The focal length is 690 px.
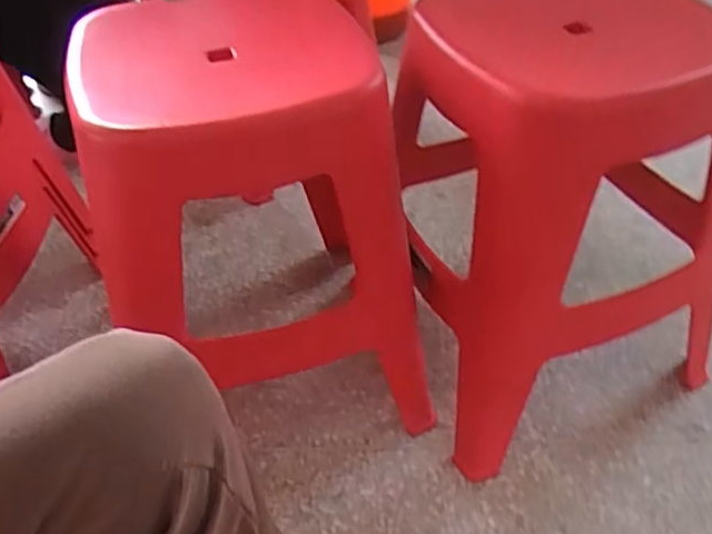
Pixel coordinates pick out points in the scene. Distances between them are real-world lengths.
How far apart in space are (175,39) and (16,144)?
0.344 meters

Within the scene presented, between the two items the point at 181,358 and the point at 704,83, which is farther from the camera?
the point at 704,83

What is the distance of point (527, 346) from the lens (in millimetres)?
752

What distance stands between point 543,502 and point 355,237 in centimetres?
38.6

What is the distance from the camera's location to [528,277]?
2.321 feet

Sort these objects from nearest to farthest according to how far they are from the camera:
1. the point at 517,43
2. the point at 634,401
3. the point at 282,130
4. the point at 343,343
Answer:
the point at 282,130, the point at 343,343, the point at 517,43, the point at 634,401

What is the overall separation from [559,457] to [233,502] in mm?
549

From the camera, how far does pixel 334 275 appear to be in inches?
42.76

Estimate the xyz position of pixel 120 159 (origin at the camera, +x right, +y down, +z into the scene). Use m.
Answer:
(-0.207, -0.094, 0.601)

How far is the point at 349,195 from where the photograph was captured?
2.249ft

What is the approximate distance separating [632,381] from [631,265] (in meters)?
0.224

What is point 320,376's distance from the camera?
3.102 ft

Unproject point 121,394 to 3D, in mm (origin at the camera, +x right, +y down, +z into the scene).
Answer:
(-130, 70, 384)

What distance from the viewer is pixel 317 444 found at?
0.885 metres

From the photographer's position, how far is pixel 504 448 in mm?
824

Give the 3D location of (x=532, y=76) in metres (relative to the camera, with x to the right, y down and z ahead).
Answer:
(0.223, -0.242, 0.876)

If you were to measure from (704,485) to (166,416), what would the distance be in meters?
0.718

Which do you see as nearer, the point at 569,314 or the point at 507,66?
the point at 569,314

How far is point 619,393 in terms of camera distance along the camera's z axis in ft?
3.095

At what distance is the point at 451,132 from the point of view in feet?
2.945

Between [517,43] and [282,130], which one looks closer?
[282,130]

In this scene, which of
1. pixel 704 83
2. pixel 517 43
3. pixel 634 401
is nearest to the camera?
pixel 704 83

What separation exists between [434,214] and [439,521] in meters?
0.508
